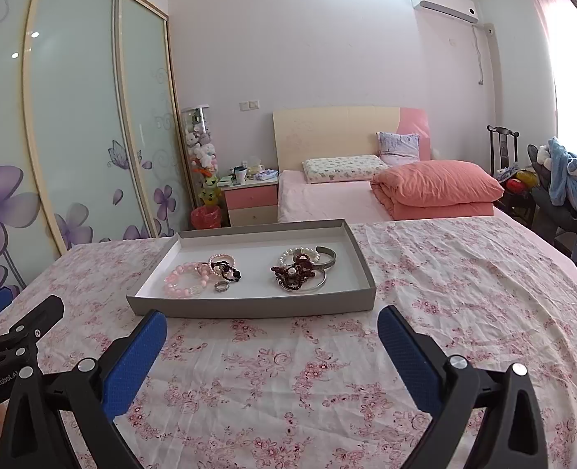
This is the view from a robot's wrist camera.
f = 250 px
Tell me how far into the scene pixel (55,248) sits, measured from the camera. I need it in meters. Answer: 0.720 m
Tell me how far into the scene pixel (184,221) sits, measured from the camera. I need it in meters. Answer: 2.164 m
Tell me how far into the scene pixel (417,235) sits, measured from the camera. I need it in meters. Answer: 0.443 m
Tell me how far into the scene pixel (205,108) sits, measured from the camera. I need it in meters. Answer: 1.923 m
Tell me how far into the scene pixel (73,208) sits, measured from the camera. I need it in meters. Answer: 0.884 m
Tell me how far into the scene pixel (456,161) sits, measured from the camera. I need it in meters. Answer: 1.216 m
